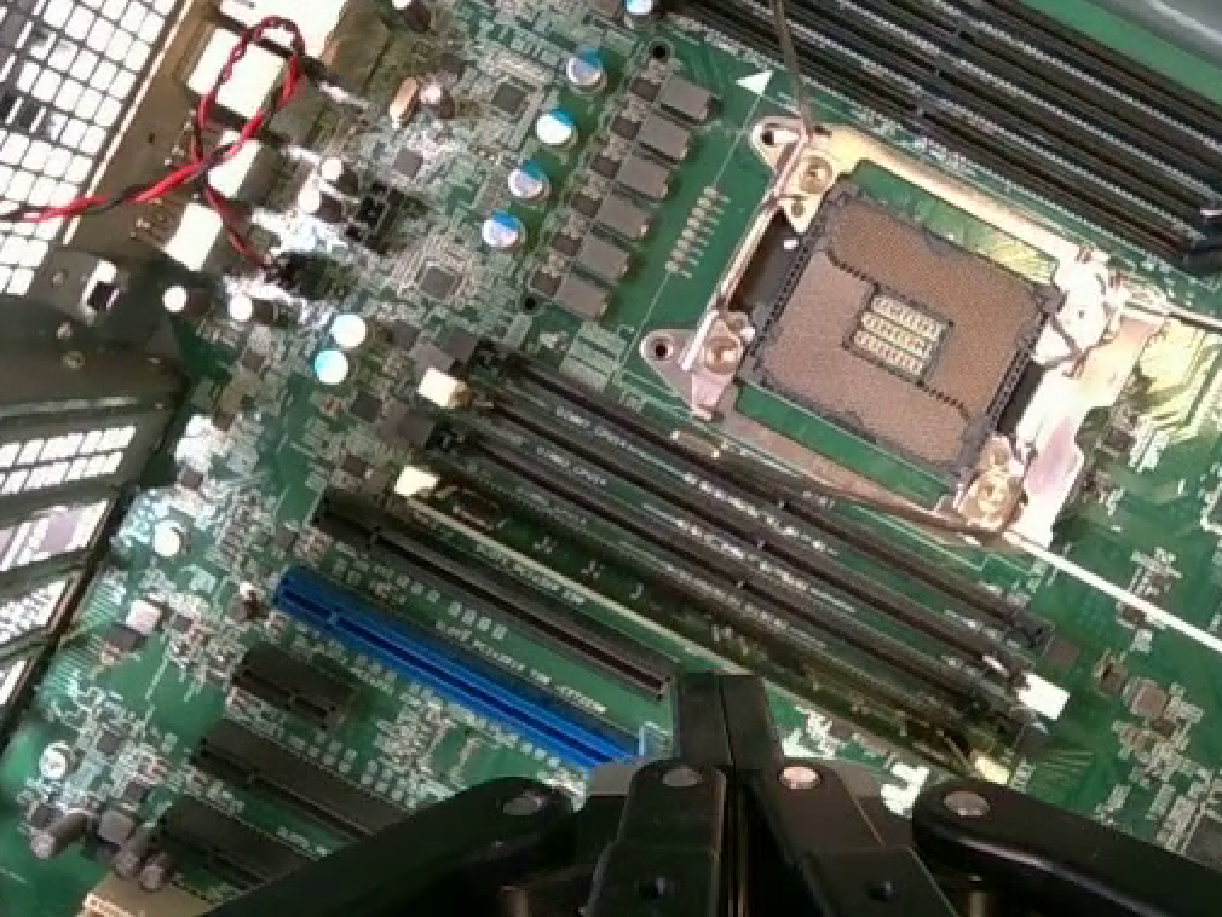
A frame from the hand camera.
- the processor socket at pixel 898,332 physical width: 6 cm.
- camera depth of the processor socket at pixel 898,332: 22 cm.
